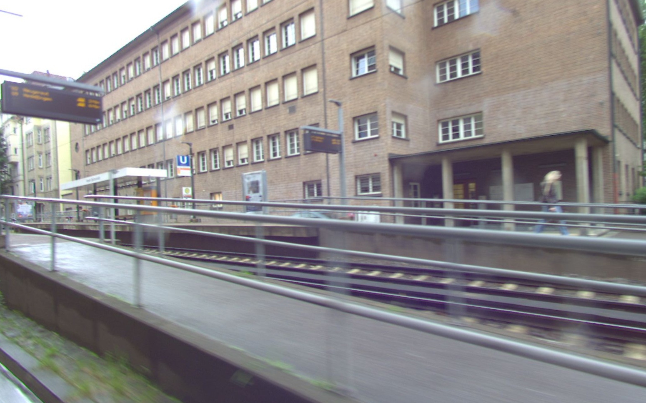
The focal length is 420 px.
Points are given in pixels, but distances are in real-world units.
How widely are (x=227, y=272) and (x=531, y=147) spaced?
14316mm

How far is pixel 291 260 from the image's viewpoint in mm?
12618

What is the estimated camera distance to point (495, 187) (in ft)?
72.9

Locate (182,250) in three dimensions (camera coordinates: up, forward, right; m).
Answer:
(-2.22, 19.51, -6.57)

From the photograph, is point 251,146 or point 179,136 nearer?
point 251,146

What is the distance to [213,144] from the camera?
31.8 meters

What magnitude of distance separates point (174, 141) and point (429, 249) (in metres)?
30.0

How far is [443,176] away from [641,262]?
54.6ft

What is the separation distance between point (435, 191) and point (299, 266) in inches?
570

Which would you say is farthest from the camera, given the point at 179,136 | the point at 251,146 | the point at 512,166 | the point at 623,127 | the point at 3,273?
the point at 179,136

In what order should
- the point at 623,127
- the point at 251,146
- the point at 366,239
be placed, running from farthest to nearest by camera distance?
the point at 251,146 > the point at 623,127 > the point at 366,239

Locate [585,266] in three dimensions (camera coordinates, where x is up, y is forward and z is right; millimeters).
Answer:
(-1310, 8459, 5401)

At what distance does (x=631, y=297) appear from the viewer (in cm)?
687

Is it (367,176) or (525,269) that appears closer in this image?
(525,269)

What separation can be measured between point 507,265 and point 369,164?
1317 centimetres

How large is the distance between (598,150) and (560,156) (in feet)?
5.56

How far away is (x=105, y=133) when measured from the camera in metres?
45.4

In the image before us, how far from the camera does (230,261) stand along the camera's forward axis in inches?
562

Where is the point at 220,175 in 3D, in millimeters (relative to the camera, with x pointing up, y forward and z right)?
(1841, 31191, -7614)

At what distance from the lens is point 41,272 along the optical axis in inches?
209

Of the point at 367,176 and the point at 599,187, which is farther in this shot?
the point at 367,176

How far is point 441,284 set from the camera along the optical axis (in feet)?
29.3

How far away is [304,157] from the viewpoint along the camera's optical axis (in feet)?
83.3
